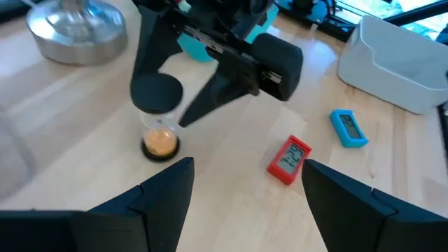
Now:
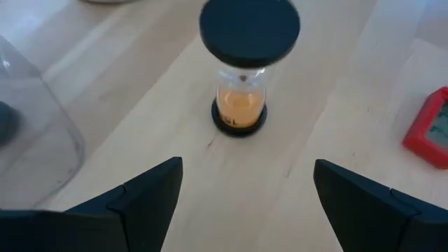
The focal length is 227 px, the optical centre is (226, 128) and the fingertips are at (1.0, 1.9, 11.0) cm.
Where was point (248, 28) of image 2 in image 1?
[158, 93]
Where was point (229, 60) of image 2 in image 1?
[145, 109]
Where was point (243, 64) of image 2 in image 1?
[153, 111]
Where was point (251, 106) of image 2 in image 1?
[166, 140]
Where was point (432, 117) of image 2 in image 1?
[283, 152]
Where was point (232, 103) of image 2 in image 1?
[153, 137]
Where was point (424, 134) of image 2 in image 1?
[278, 163]
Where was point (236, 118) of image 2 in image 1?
[156, 148]
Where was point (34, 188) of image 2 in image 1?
out of view
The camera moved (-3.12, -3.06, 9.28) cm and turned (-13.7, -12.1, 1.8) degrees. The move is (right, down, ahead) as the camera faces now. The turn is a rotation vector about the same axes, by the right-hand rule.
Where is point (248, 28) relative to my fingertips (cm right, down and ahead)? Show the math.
Same point in image 1: (158, 93)
Lens distortion: small
Corrected for the turn = (158, 93) rotated by (13.7, 12.1, -1.8) degrees = (203, 38)
Disparity in x = 203 - 248 = -45 px
Pixels from centre = 203 - 226 = -23 px
Depth = (focal length * move right - pixels from centre * move ahead) / disparity = (227 * (-3.12) - (-23) * 9.28) / (-45) = (-708.24 - (-213.44)) / (-45) = -494.8 / (-45) = 11.0 cm
Right of the camera = (x - centre x) * depth / focal length = (248 - 226) * 11.0 / 227 = 1.1 cm
Down from the camera = (y - centre y) * depth / focal length = (28 - 128) * 11.0 / 227 = -4.8 cm
Offset = (right, down, depth) - fingertips = (1.1, -4.8, 11.0) - (1.0, 1.9, 11.0) = (0.1, -6.7, 0.0) cm
Would the fingertips close on that exact spot? no
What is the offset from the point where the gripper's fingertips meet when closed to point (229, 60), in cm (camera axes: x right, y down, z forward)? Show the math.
Same point in image 1: (145, 109)
Lens distortion: small
Corrected for the turn = (145, 109) rotated by (13.7, 12.1, -1.8) degrees = (192, 56)
Disparity in x = 192 - 229 = -37 px
Pixels from centre = 192 - 226 = -34 px
Depth = (focal length * move right - pixels from centre * move ahead) / disparity = (227 * (-3.12) - (-34) * 9.28) / (-37) = (-708.24 - (-315.52)) / (-37) = -392.72 / (-37) = 10.6 cm
Right of the camera = (x - centre x) * depth / focal length = (229 - 226) * 10.6 / 227 = 0.1 cm
Down from the camera = (y - centre y) * depth / focal length = (60 - 128) * 10.6 / 227 = -3.2 cm
Offset = (right, down, depth) - fingertips = (0.1, -3.2, 10.6) - (1.0, 1.9, 11.0) = (-0.9, -5.1, -0.4) cm
Would the fingertips close on that exact spot? no
